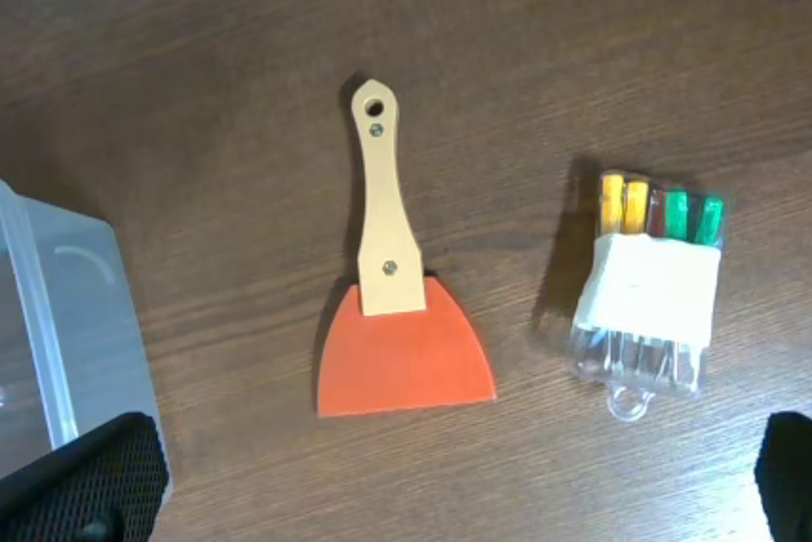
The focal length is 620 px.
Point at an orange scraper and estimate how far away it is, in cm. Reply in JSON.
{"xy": [404, 356], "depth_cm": 33.7}
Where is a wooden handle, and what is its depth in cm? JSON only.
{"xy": [390, 259], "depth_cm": 33.4}
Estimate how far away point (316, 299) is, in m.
0.35
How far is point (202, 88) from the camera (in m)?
0.36
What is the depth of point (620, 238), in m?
0.32
